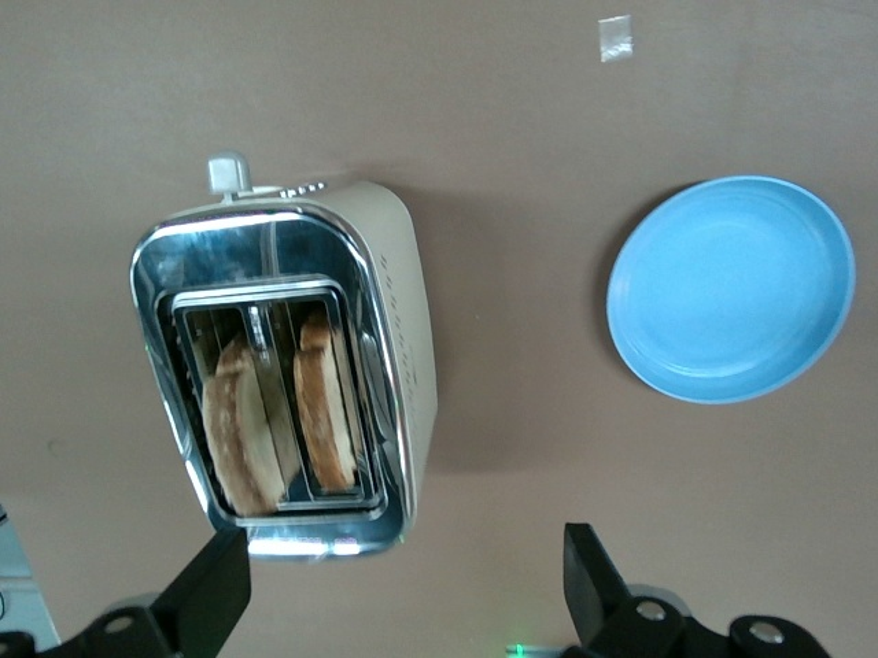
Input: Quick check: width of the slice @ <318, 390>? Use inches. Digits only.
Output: 1.0
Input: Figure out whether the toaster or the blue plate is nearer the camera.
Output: toaster
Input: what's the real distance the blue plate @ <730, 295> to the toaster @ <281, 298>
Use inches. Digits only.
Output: 14.8
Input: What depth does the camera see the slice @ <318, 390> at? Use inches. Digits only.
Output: 12.1
